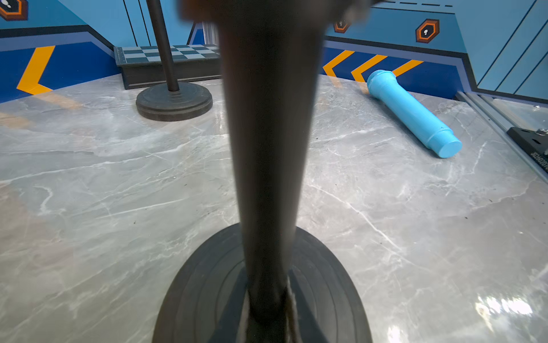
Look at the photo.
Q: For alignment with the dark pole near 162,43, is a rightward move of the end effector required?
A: no
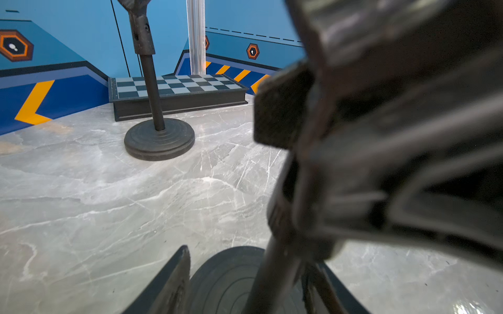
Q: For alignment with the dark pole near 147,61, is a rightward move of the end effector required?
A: no
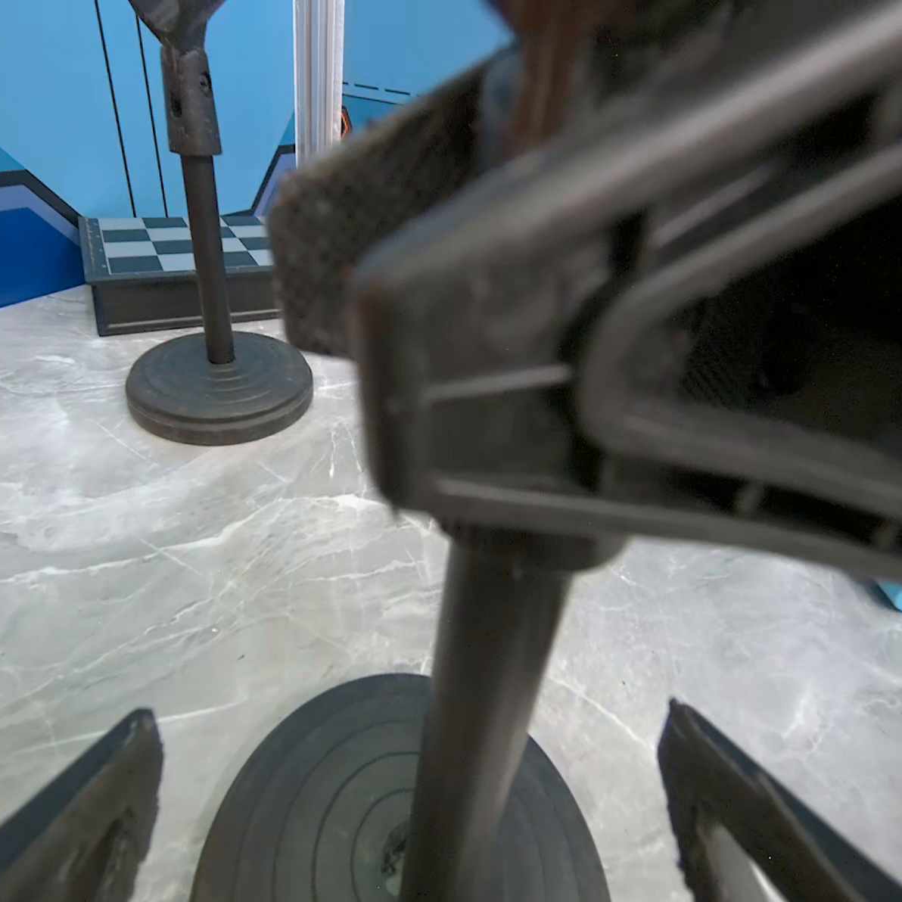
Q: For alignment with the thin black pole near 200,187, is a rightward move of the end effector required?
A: no
